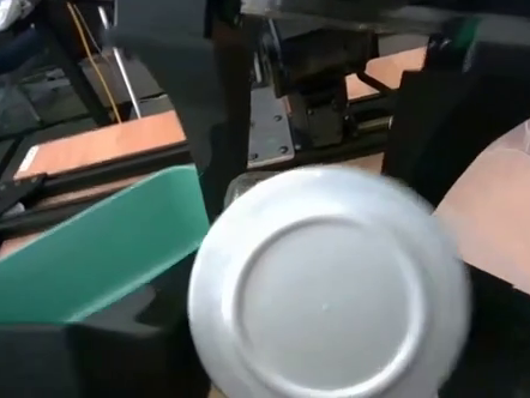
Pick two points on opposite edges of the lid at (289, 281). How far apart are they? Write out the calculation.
Physical size: about 4.6 cm
Edges: (191, 281), (469, 281)
Size in the image = 469 - 191 = 278 px
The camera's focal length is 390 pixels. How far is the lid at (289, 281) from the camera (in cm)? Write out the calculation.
Distance = focal length * physical size / size in the image = 390 * 4.6 / 278 = 6.5 cm
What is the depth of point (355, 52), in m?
0.307
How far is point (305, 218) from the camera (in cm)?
6.2
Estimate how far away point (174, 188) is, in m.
0.322
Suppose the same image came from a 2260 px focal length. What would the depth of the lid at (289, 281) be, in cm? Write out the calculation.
Distance = focal length * physical size / size in the image = 2260 * 4.6 / 278 = 37.4 cm
